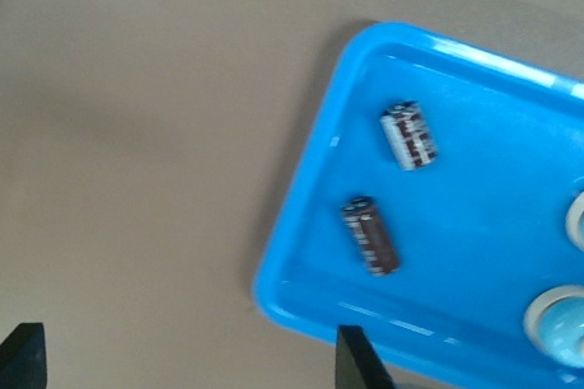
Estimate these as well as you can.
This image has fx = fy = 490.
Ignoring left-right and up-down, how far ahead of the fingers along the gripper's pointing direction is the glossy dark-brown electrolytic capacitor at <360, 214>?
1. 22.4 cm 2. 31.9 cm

1

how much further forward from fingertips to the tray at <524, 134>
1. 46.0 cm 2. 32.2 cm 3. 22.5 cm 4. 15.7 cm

3

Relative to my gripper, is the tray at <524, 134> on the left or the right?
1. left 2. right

2

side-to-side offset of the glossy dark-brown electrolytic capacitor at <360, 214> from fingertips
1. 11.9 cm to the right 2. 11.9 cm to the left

1

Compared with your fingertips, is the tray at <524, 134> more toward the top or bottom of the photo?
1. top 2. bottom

1

